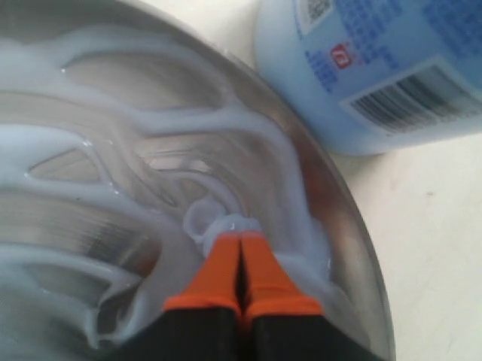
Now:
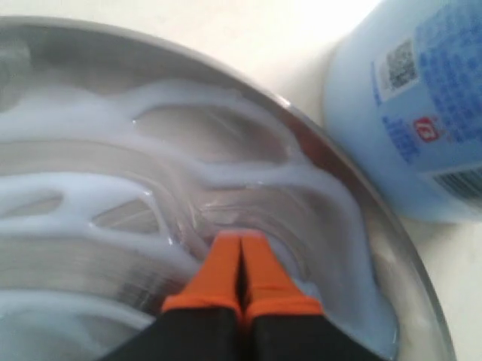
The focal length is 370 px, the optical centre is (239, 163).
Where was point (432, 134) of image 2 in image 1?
[346, 60]
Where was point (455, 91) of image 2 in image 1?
[360, 13]
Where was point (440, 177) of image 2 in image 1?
[356, 102]
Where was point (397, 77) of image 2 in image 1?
[314, 9]
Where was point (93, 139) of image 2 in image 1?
[20, 89]
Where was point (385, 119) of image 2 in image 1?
[307, 52]
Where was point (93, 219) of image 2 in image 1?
[28, 170]
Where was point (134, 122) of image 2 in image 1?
[63, 71]
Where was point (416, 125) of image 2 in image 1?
[332, 53]
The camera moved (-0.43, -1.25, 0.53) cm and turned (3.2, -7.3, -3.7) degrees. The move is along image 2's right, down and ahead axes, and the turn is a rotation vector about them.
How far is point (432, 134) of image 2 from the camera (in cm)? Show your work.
Same point in image 1: (346, 60)
Lens distortion: small
Without the rotation = (346, 60) rotated by (-3.2, 7.3, 3.7) degrees = (404, 86)
Disparity in y = 86 - 134 = -48 px
Pixels from centre = 86 - 163 = -77 px
Depth = (focal length * move down - pixels from centre * move ahead) / disparity = (370 * (-1.25) - (-77) * 0.53) / (-48) = (-462.5 - (-40.81)) / (-48) = -421.69 / (-48) = 8.8 cm
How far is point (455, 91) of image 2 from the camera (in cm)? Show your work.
Same point in image 1: (360, 13)
Lens distortion: small
Without the rotation = (360, 13) rotated by (-3.2, 7.3, 3.7) degrees = (421, 39)
Disparity in y = 39 - 91 = -52 px
Pixels from centre = 39 - 163 = -124 px
Depth = (focal length * move down - pixels from centre * move ahead) / disparity = (370 * (-1.25) - (-124) * 0.53) / (-52) = (-462.5 - (-65.72)) / (-52) = -396.78 / (-52) = 7.6 cm
